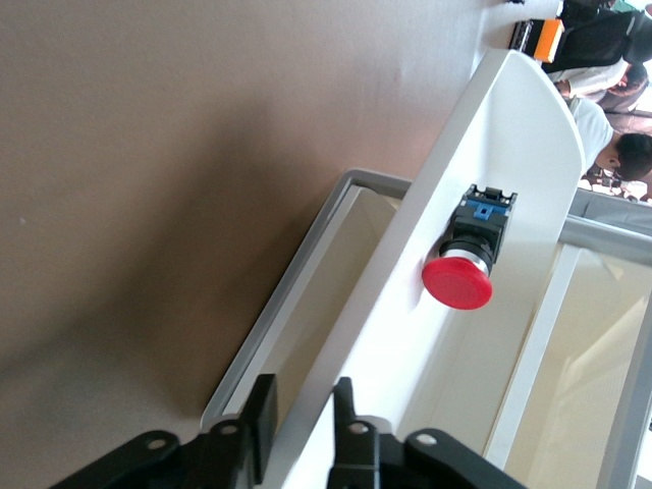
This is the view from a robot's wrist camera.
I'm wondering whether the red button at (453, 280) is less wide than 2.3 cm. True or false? False
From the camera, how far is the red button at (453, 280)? 21.4 cm
